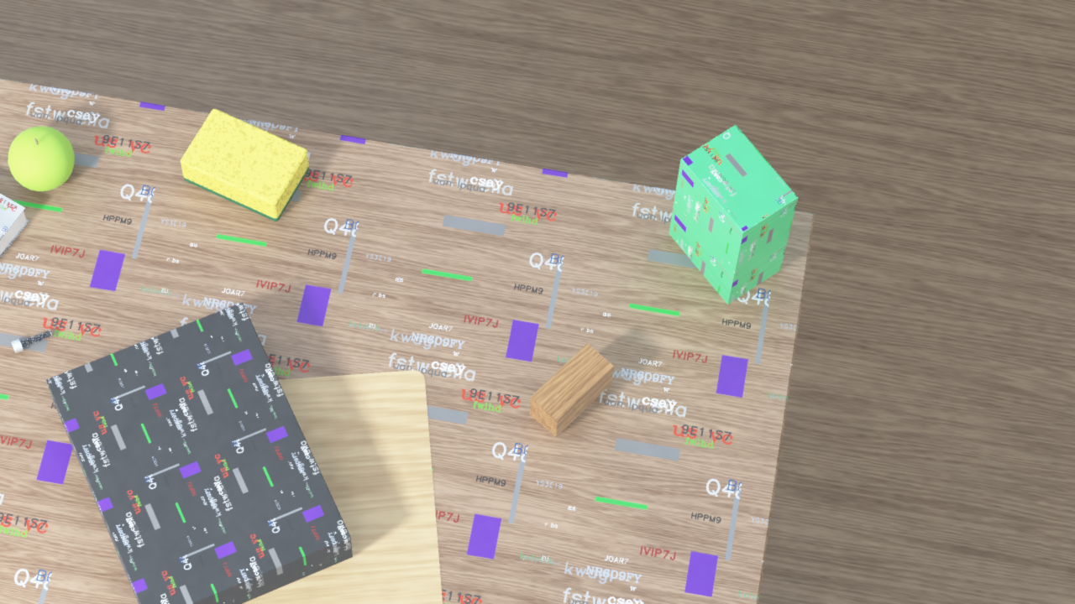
Find which of point (x=141, y=363) and point (x=73, y=67) lies farther from the camera.
Answer: Point (x=73, y=67) is more distant.
Tell me the distance from the camera to the bolt @ (x=21, y=344).
Answer: 8 feet from the camera.
From where the camera stands, is the block @ (x=571, y=390) or point (x=847, y=344) closer?
Answer: The block @ (x=571, y=390), by the look of it.
Compute the depth of the box @ (x=731, y=214) in camera coordinates.
Answer: 8 feet or so.
